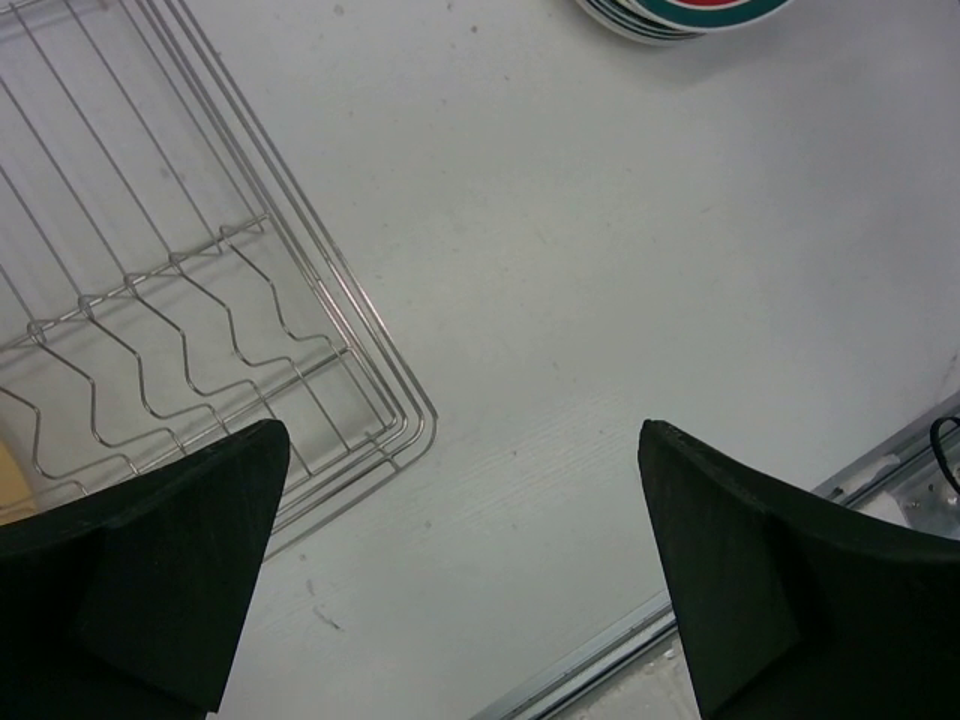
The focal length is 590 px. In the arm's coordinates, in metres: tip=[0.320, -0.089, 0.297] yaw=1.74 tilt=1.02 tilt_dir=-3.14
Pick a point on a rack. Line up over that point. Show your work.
Rack: at (180, 300)
Where the gripper would land: (376, 433)
Offset right in the picture ≈ -0.137 m
Offset up in the picture ≈ 0.092 m
Picture right, in the arm's axes = (cos(yaw), sin(yaw)) = (cos(1.74), sin(1.74)) = (-0.168, 0.986)
Picture up, in the arm's axes = (-sin(yaw), cos(yaw)) = (-0.986, -0.168)
Move = offset right × picture right + offset up × picture up = -0.137 × (-0.168, 0.986) + 0.092 × (-0.986, -0.168) = (-0.068, -0.151) m
New position = tip + move = (0.320, -0.089) + (-0.068, -0.151) = (0.252, -0.240) m
Distance to move = √((-0.068)² + (-0.151)²) = 0.166 m
Lined up to begin with (within 0.02 m)? 0.166 ≥ 0.02, so no
